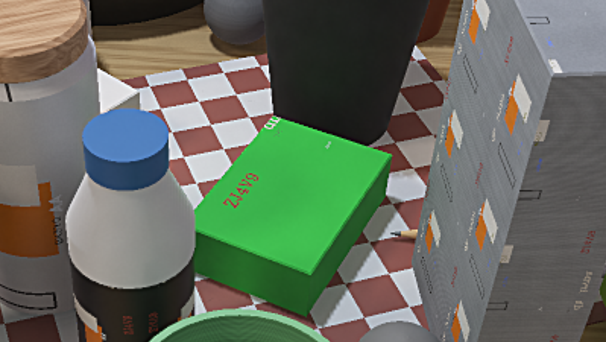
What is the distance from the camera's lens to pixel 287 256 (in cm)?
46.9

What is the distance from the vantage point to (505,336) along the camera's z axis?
1.336ft

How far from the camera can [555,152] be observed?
13.80 inches

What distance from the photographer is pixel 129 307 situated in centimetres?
38.7

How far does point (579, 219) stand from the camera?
371 millimetres

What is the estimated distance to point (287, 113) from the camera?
566 millimetres

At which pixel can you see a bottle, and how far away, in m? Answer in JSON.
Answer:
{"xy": [128, 248], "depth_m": 0.371}

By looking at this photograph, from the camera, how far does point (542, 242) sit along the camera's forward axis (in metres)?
0.376

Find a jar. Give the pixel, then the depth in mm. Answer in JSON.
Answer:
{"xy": [22, 128], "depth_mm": 395}

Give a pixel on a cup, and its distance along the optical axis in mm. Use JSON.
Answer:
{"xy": [340, 32], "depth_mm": 513}

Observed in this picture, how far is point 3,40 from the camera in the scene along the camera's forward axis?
0.381 meters
